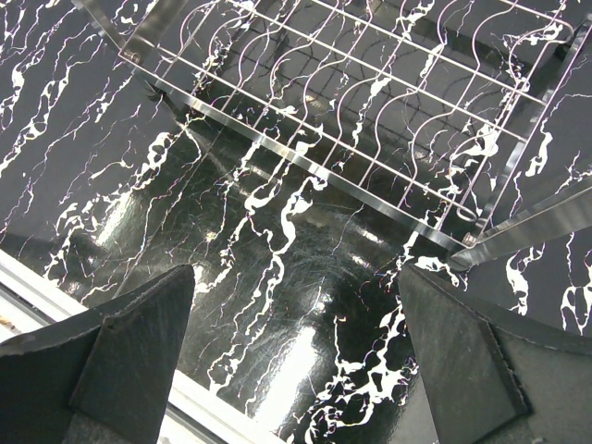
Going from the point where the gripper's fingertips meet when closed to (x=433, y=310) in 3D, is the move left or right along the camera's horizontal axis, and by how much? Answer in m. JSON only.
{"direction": "right", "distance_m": 0.043}

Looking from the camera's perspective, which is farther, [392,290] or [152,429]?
[392,290]

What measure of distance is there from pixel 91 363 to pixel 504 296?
35.0 centimetres

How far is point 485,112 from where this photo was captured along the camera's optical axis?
373 millimetres

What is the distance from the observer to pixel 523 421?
0.07 meters

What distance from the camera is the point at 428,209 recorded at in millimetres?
358

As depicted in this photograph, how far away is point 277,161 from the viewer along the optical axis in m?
0.38

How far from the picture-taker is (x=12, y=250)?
0.39 metres

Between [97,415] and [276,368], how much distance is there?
0.28 m

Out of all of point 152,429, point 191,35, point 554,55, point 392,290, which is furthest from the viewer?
point 191,35

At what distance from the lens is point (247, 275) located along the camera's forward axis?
1.188ft

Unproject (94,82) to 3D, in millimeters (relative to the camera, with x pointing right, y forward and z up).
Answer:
(-245, 429, 171)

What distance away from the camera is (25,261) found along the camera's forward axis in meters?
0.39

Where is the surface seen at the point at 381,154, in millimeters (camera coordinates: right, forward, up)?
(85, 375, 73)

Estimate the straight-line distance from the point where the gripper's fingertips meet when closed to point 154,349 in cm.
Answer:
6.1

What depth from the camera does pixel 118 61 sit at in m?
0.43

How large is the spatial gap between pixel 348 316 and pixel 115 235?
0.26 meters

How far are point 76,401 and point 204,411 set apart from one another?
12.01 inches

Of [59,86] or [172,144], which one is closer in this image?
[172,144]

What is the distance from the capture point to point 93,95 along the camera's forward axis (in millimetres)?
425

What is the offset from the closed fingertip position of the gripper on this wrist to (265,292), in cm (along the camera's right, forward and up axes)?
(-3.1, 20.7, -4.6)

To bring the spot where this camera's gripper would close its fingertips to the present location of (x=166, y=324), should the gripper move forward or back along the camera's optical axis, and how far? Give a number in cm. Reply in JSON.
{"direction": "back", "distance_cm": 3.1}

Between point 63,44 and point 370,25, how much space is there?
14.83 inches

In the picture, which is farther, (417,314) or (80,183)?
(80,183)

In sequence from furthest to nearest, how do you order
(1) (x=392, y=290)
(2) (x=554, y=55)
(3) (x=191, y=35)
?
(3) (x=191, y=35) → (2) (x=554, y=55) → (1) (x=392, y=290)

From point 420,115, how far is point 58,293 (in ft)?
1.39

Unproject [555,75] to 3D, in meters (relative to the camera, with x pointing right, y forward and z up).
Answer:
(0.267, 0.374, 0.157)
